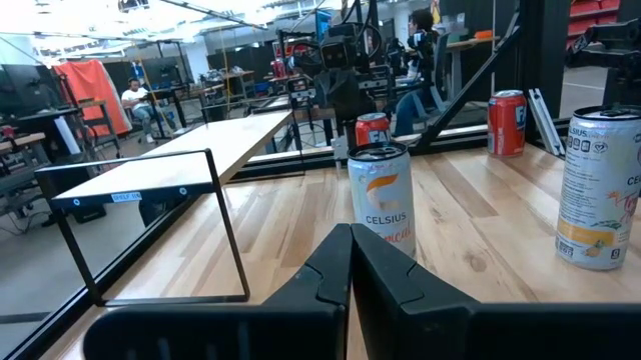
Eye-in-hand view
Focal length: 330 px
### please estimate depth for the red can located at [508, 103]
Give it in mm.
Roughly 622 mm.

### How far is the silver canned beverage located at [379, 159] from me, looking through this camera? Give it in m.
0.281 m, roughly.

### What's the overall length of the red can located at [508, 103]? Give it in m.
Roughly 0.128 m.

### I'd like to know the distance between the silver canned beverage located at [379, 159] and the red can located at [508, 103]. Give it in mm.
Somewhere around 480 mm.

